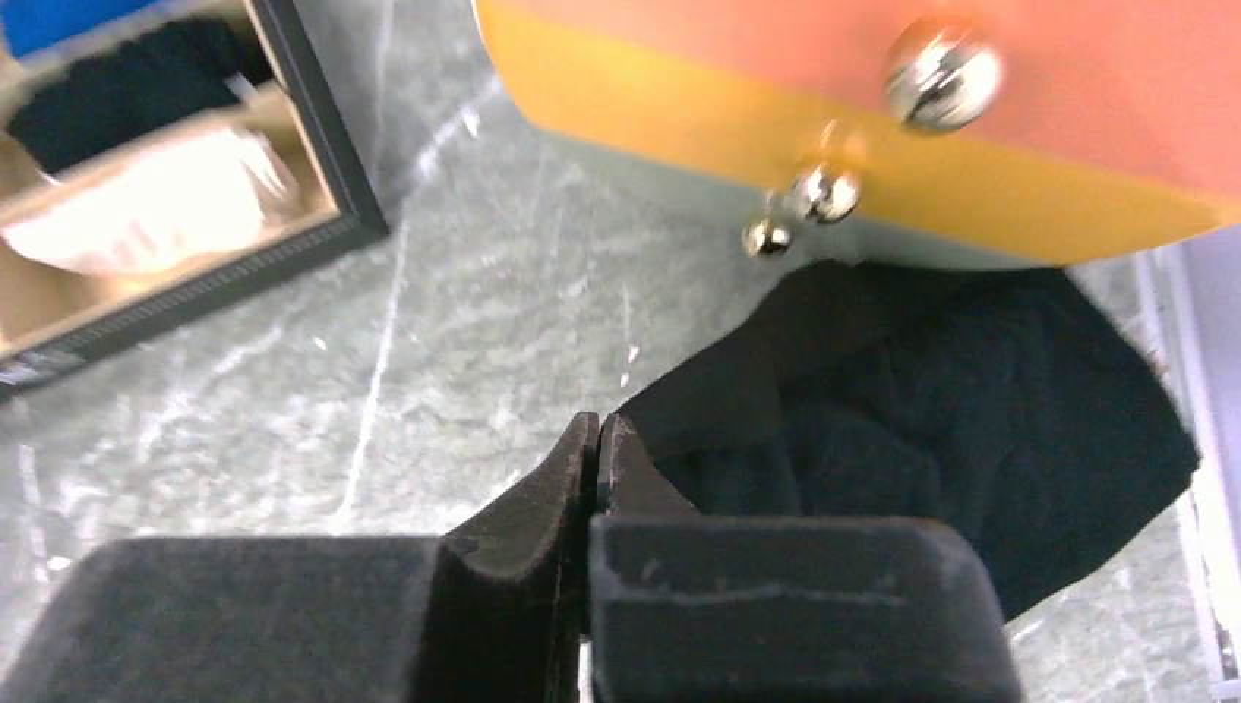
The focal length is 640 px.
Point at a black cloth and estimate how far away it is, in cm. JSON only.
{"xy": [130, 88], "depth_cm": 28.6}
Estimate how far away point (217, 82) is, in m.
0.285
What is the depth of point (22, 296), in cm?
30.1
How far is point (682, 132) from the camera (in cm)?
20.2
